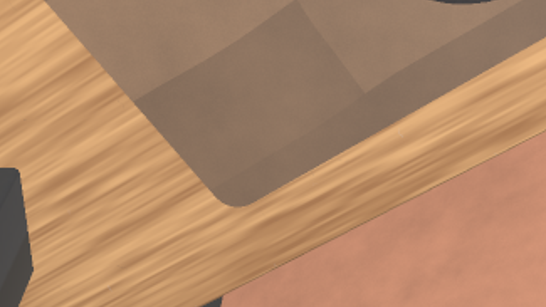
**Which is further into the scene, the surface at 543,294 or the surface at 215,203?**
The surface at 543,294

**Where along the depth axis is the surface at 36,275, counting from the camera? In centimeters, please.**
44.1 centimeters

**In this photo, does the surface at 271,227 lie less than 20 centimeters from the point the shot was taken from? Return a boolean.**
False

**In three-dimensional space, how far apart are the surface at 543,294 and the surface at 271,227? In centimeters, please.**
51.1 centimeters

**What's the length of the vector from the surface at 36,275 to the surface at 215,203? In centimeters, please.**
9.7 centimeters

